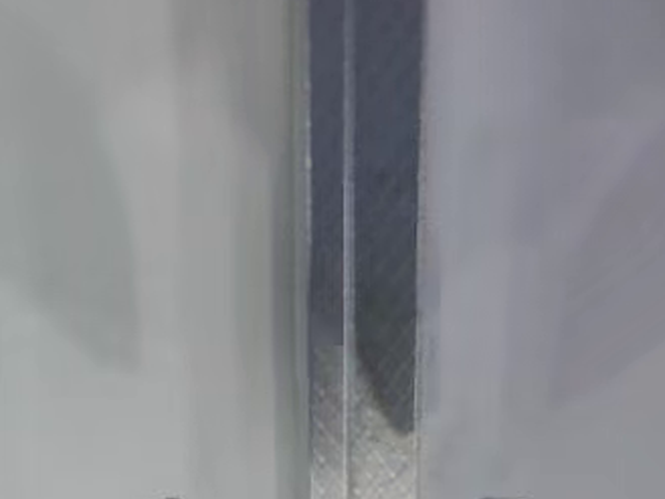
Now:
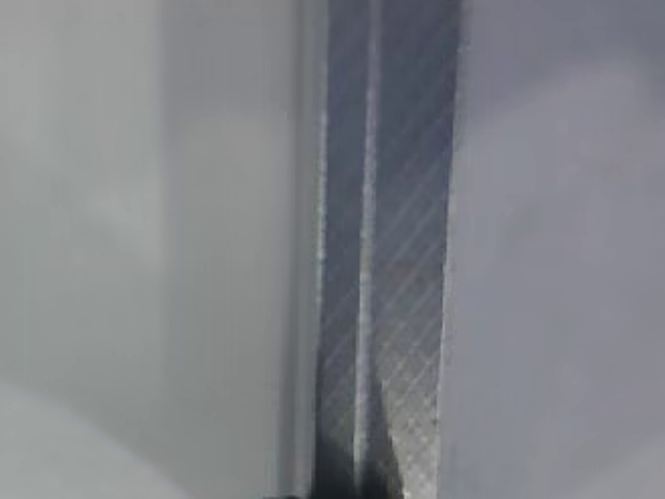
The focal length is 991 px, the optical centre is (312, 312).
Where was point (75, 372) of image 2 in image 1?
[156, 233]
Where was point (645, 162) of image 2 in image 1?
[634, 53]
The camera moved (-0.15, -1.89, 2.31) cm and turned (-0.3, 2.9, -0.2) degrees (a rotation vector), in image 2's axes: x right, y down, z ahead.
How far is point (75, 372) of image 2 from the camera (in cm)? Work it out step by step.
Same point in image 1: (156, 233)
Lens distortion: small
With the camera's turn undone = (156, 233) rotated by (0.3, -2.9, 0.2) degrees = (104, 226)
Shift in y = 226 - 372 = -146 px
Pixels from centre = 226 - 312 = -86 px
Depth = (focal length * move down - pixels from centre * move ahead) / shift = (991 * (-1.89) - (-86) * 2.31) / (-146) = (-1872.99 - (-198.66)) / (-146) = -1674.33 / (-146) = 11.5 cm
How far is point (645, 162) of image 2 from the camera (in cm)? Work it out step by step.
Same point in image 1: (634, 53)
Lens distortion: small
With the camera's turn undone = (634, 53) rotated by (0.3, -2.9, 0.2) degrees = (581, 52)
Shift in y = 52 - 162 = -110 px
Pixels from centre = 52 - 312 = -260 px
Depth = (focal length * move down - pixels from centre * move ahead) / shift = (991 * (-1.89) - (-260) * 2.31) / (-110) = (-1872.99 - (-600.6)) / (-110) = -1272.39 / (-110) = 11.6 cm
